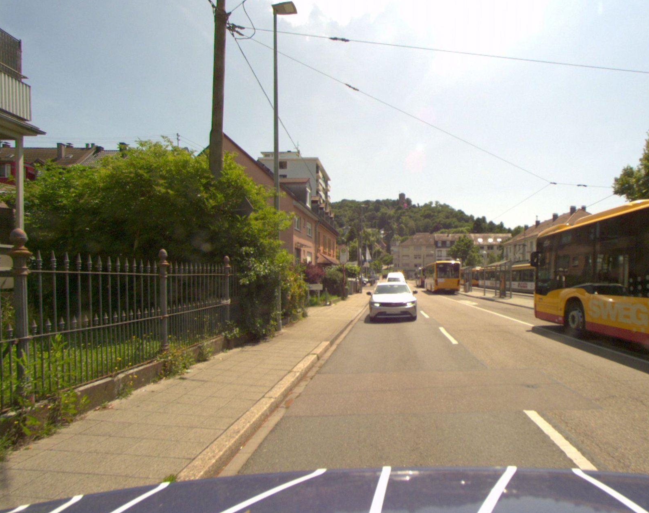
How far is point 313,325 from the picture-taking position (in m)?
12.6

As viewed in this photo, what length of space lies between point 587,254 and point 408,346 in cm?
545

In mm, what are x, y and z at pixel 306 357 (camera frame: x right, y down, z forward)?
(-318, 2077, 7598)

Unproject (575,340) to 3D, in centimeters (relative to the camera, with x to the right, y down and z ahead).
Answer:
(617, 205, 806)

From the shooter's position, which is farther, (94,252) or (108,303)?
(108,303)

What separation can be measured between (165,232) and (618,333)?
9.73 meters

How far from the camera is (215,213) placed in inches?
334

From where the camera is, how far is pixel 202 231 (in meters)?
8.37

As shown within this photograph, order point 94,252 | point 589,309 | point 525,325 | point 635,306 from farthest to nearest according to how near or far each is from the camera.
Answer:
point 525,325
point 94,252
point 589,309
point 635,306

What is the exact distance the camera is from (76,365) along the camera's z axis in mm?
5979

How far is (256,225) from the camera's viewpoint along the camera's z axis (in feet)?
30.3

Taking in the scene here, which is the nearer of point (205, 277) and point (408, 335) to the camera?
point (205, 277)

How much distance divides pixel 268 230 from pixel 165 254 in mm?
2235

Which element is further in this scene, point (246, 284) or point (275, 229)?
point (275, 229)

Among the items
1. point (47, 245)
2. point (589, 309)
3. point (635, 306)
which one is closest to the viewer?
point (635, 306)

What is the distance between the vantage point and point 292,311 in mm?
11888

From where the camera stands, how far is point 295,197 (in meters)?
30.3

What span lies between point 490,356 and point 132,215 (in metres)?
8.25

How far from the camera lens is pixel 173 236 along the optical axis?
850cm

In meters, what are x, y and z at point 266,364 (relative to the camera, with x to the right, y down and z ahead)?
(-1.01, 2.00, 6.98)

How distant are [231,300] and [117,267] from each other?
316cm

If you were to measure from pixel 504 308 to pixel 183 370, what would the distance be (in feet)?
57.3

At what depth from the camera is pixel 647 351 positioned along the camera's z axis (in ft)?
18.0
